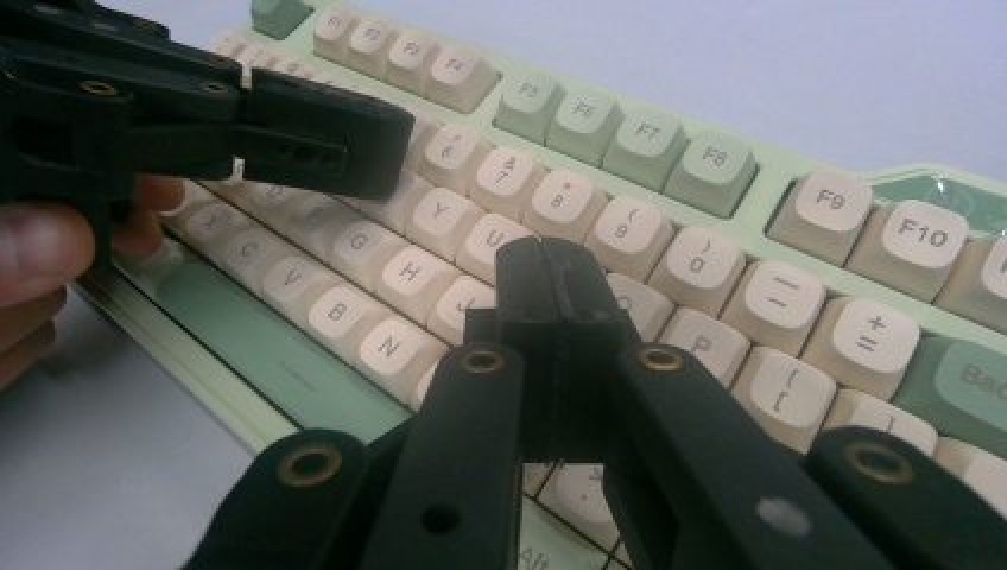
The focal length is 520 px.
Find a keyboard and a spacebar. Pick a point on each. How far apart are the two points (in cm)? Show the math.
Keyboard: at (815, 271), depth ≈ 12.0 cm
Spacebar: at (305, 381), depth ≈ 12.5 cm
Difference in the image plane ≈ 12.4 cm
Depth difference = 12.5 − 12.0 = 0.5 cm
Straight-line distance = √(difference in the image plane² + depth difference²) = √(12.4² + 0.5²) = 12.4 cm
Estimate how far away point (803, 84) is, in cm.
19.0
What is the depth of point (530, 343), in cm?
8.1
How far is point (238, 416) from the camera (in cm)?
13.1
